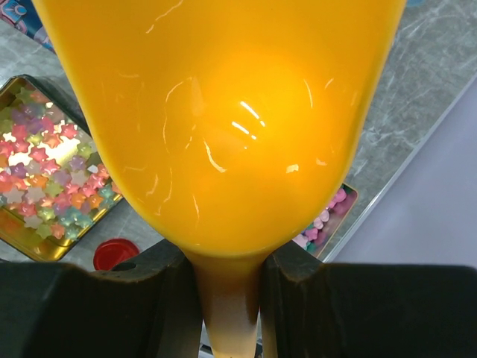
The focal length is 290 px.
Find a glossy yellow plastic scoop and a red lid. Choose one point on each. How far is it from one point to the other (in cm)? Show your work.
Glossy yellow plastic scoop: pixel (224, 106), depth ≈ 6.6 cm
Red lid: pixel (113, 251), depth ≈ 42.3 cm
Offset across the image ≈ 22.3 cm
Depth offset = 42.3 - 6.6 = 35.7 cm
Distance = √(offset across the image² + depth offset²) = √(22.3² + 35.7²) = 42.1 cm
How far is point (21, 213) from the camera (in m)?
0.38
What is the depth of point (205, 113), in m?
0.07
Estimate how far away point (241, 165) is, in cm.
6.8
